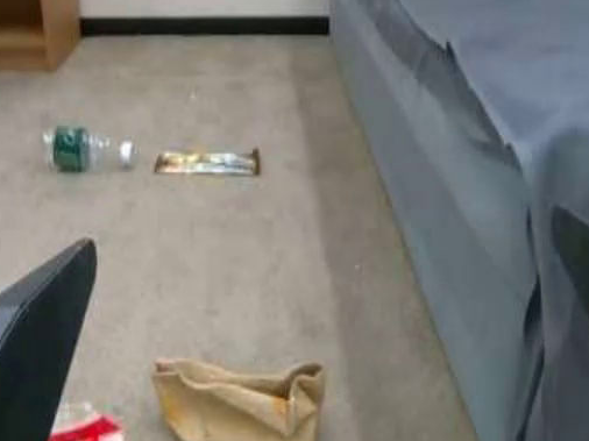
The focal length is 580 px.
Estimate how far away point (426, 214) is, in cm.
70.8
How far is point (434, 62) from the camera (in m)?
0.642
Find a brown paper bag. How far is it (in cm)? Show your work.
Location: (263, 415)
Opposite edges: (161, 408), (319, 412)
Size in pixels = √((319 − 161)² + (412 − 408)²) = 158 px
True size ≈ 16.8 cm
Distance from the camera = focal length × true size ÷ size in pixels = 580 × 16.8 ÷ 158 = 61.7 cm
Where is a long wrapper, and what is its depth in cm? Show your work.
Location: (170, 162)
Opposite edges: (155, 166), (259, 161)
Size in pixels = √((259 − 155)² + (166 − 161)²) = 104 px
True size ≈ 20.6 cm
Distance from the camera = focal length × true size ÷ size in pixels = 580 × 20.6 ÷ 104 = 114.9 cm
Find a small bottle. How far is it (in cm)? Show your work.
Location: (72, 150)
Opposite edges: (45, 149), (134, 149)
Size in pixels = 134 − 45 = 89 px
True size ≈ 16.4 cm
Distance from the camera = focal length × true size ÷ size in pixels = 580 × 16.4 ÷ 89 = 106.9 cm
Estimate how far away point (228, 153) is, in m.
1.183
